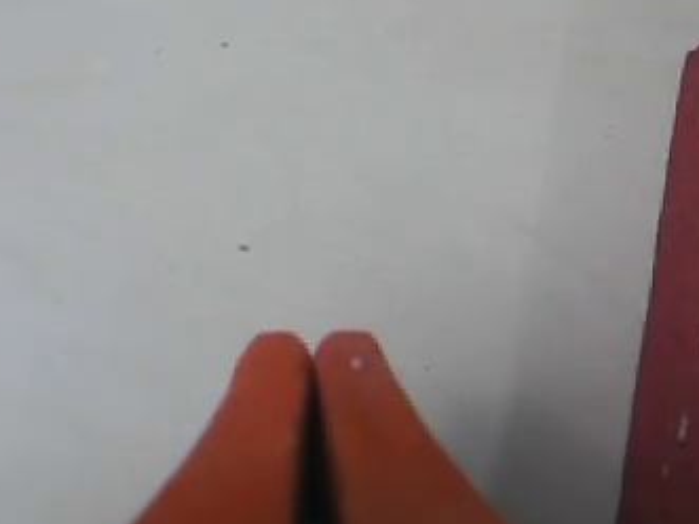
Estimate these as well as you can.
Seen from the camera, pixel (x=543, y=459) lies at a depth of 7 inches.
The camera is separated from pixel (x=431, y=282) by 7 inches.
Pixel (x=615, y=176) appears at a camera distance of 8 inches.
The scene depth at pixel (x=427, y=136) is 8 inches.
The range from the camera to pixel (x=262, y=127) is 7 inches.
The z-distance from the camera to pixel (x=471, y=39) is 8 inches.
The depth of pixel (x=486, y=330) is 7 inches.
